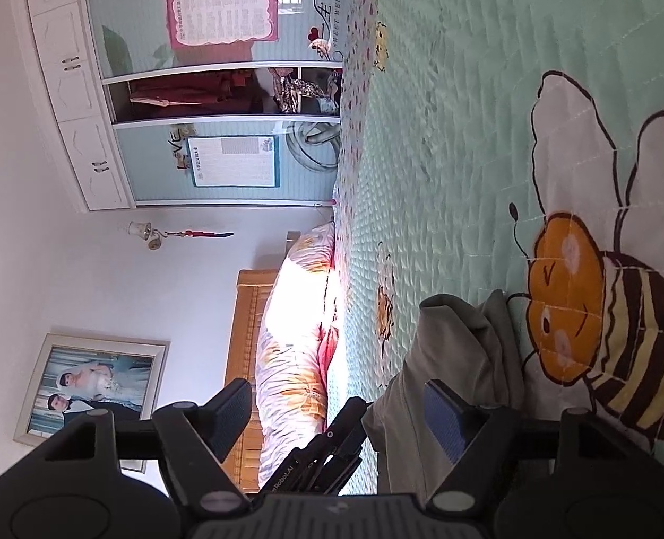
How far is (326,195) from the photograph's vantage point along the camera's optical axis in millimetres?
2853

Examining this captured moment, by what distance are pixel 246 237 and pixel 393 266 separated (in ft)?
7.729

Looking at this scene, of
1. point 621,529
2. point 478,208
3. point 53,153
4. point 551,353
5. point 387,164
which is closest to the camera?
point 621,529

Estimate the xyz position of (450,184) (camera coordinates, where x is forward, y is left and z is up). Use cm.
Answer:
(21.8, -6.8, 5.0)

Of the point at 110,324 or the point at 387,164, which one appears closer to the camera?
the point at 387,164

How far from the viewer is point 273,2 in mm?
1801

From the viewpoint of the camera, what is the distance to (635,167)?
0.232 ft

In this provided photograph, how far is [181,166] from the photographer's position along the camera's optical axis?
2.603m

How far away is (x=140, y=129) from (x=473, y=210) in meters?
2.731

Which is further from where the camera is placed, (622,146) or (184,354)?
(184,354)

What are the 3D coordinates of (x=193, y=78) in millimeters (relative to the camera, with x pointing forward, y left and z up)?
(2243, 892, 1248)

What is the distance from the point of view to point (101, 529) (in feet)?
0.141

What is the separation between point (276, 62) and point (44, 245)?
1988 mm

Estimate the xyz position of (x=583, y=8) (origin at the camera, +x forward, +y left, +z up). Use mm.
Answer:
(79, -72, 78)

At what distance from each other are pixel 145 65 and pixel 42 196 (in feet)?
3.826

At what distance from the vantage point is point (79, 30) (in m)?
1.729

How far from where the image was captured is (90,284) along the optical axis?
2.302 meters

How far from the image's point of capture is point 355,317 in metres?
0.766

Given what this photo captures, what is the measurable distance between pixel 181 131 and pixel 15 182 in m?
1.194

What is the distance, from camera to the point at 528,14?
110mm

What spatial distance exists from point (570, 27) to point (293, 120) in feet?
8.035

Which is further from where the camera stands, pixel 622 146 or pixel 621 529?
pixel 622 146

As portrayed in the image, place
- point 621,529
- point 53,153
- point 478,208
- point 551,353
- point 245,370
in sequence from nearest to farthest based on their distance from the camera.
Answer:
point 621,529, point 551,353, point 478,208, point 245,370, point 53,153
